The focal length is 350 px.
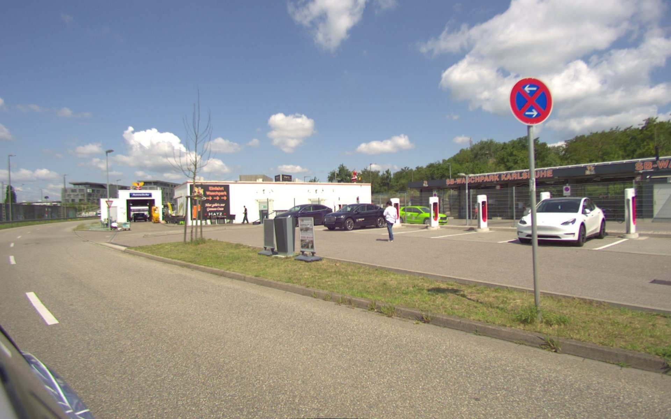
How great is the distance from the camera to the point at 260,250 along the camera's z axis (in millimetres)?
12739

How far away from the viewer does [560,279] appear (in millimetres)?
7030

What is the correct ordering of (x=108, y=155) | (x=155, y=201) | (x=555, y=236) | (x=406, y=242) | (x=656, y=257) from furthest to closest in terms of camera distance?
(x=155, y=201) → (x=108, y=155) → (x=406, y=242) → (x=555, y=236) → (x=656, y=257)

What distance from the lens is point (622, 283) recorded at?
6.59 metres

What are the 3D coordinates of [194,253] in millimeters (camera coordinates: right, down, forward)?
(-4878, 1587, 12513)

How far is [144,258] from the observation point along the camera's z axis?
12.6m

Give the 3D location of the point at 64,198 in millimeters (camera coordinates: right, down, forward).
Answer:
(-59277, -2200, 77819)

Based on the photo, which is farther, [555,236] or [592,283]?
[555,236]

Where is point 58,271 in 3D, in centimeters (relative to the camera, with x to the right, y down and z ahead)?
(-779, 176, 999)

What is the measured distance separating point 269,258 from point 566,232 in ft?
31.2

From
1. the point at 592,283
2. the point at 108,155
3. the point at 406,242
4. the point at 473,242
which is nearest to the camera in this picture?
the point at 592,283

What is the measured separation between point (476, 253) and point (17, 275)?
43.0ft

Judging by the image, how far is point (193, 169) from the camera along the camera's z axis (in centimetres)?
1399

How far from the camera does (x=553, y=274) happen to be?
7547 millimetres

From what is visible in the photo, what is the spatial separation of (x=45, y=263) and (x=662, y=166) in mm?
32619

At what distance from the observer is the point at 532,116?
450 centimetres

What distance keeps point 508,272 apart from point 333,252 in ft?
18.7

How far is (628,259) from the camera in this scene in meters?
9.08

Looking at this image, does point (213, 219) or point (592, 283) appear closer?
point (592, 283)

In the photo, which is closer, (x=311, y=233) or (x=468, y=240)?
(x=311, y=233)

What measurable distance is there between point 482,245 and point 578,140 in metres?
80.2

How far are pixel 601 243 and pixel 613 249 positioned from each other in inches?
60.2

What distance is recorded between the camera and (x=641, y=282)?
6.77 m
